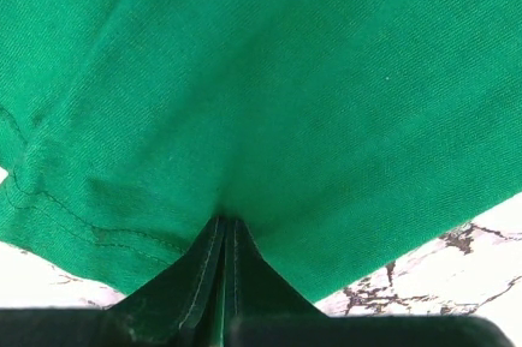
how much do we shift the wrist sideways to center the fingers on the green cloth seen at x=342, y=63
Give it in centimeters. Right 2.8 cm.
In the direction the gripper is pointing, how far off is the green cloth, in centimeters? About 0.6 cm.
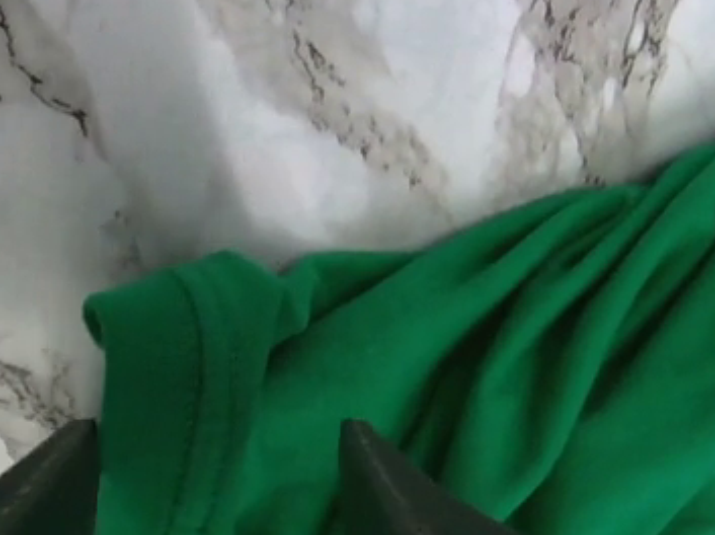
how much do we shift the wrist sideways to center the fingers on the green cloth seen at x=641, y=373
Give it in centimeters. Right 9.2 cm.
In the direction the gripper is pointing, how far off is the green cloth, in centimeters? About 2.2 cm.
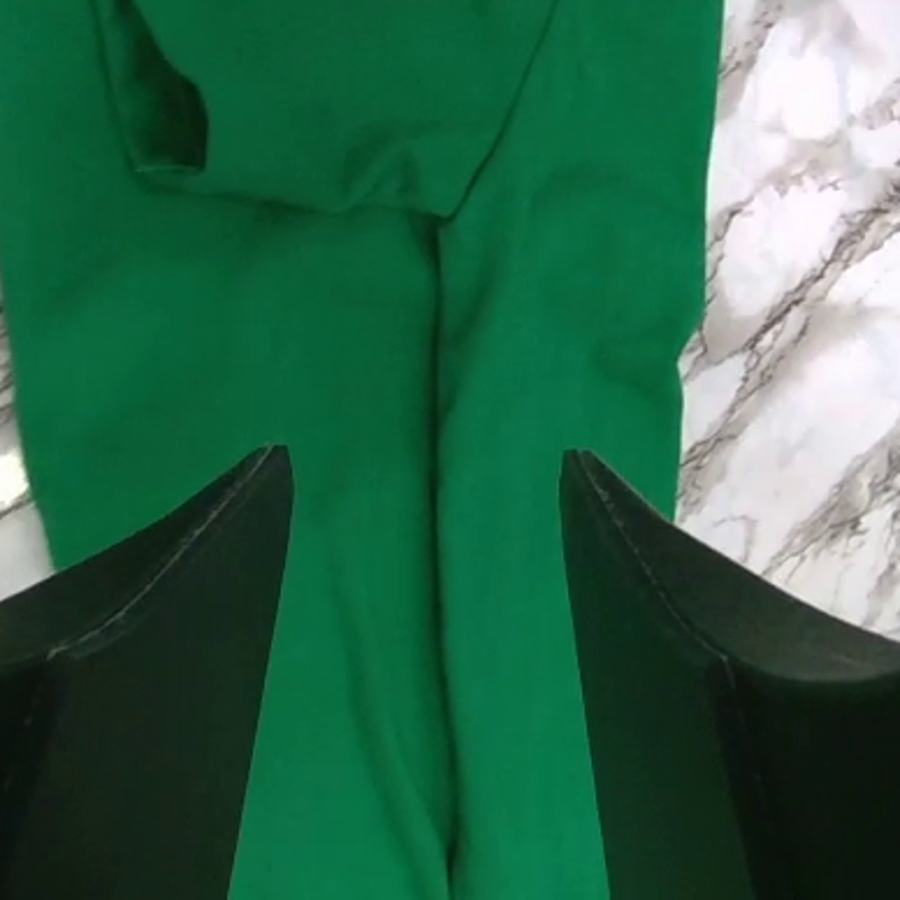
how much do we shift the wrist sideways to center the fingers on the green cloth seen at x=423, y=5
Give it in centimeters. Left 0.3 cm.
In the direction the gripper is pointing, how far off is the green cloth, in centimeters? About 12.6 cm.
